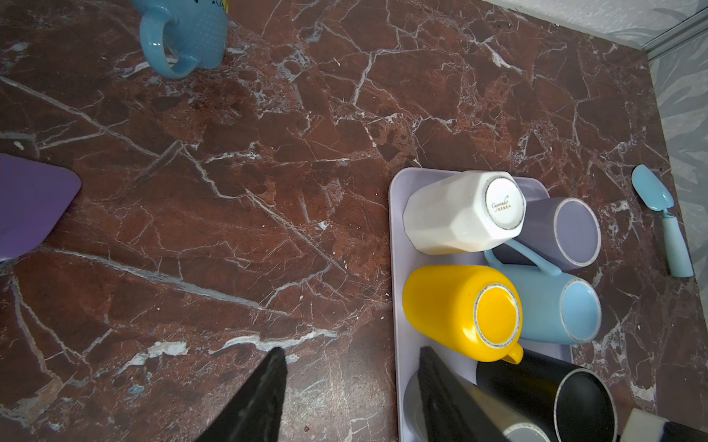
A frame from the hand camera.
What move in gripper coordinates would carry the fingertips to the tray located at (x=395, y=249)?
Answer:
Right: 5.6 cm, then down: 8.1 cm, then forward: 19.9 cm.
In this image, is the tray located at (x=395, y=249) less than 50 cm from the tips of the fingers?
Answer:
Yes.
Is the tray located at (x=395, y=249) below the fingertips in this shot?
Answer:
No.
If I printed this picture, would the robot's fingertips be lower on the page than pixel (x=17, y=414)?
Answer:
No.
